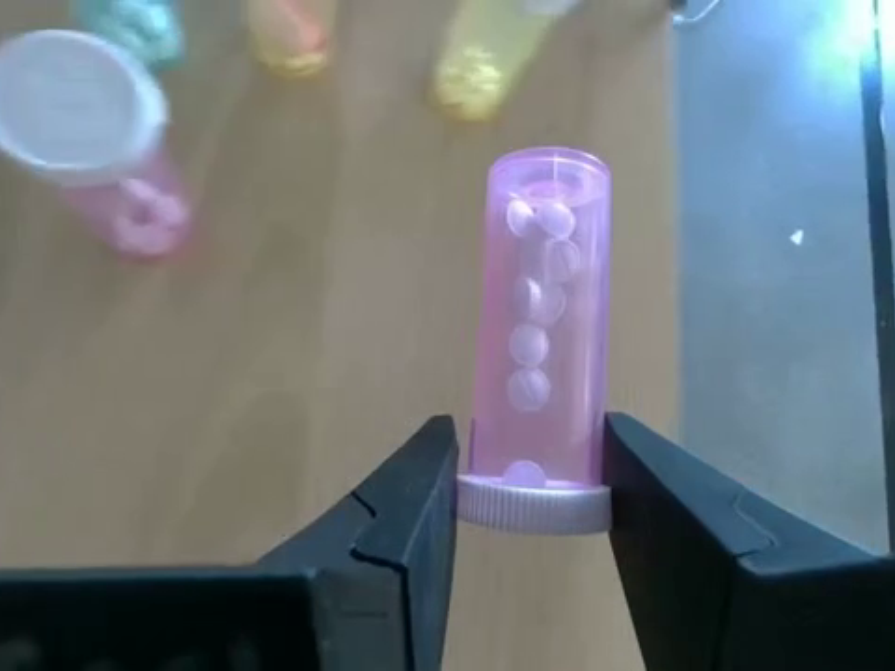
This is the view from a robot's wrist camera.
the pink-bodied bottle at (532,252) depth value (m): 0.113
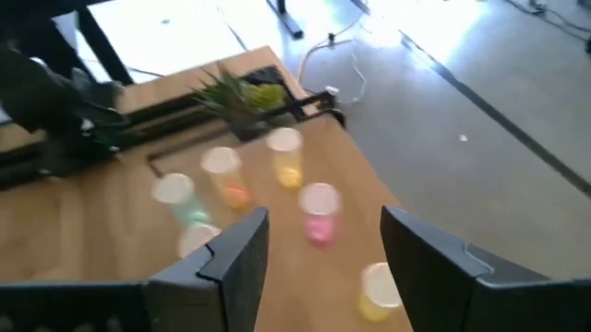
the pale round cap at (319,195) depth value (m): 0.216
